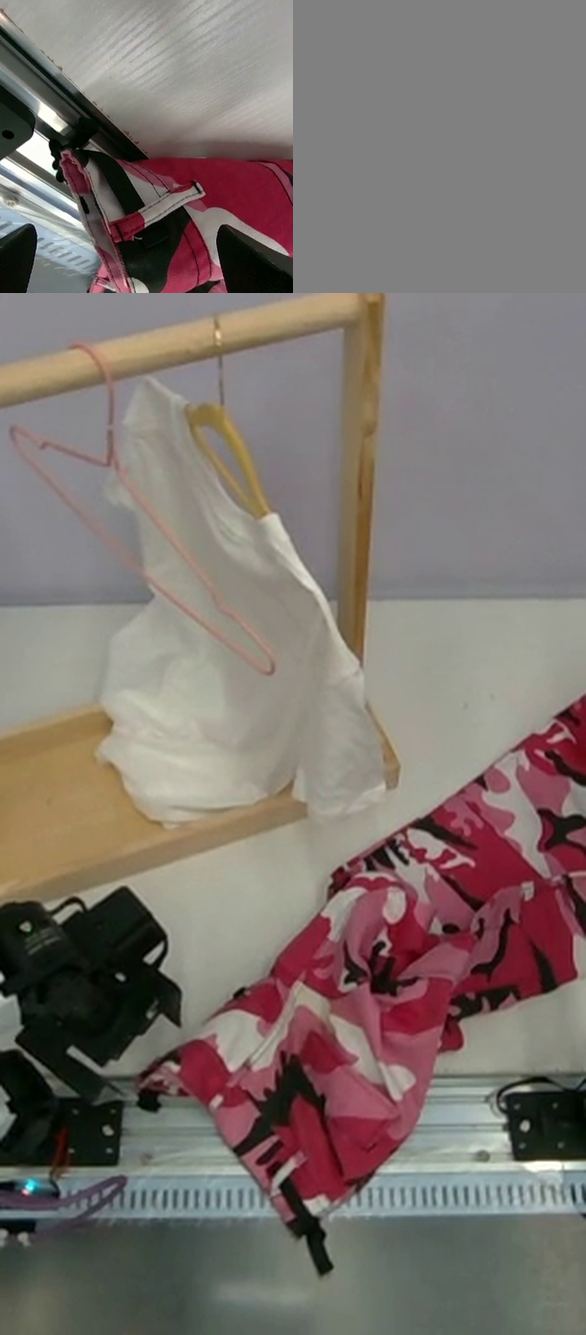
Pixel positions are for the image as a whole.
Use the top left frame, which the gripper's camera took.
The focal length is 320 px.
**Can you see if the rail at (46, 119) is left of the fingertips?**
yes

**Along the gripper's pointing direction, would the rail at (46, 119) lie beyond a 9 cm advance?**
no

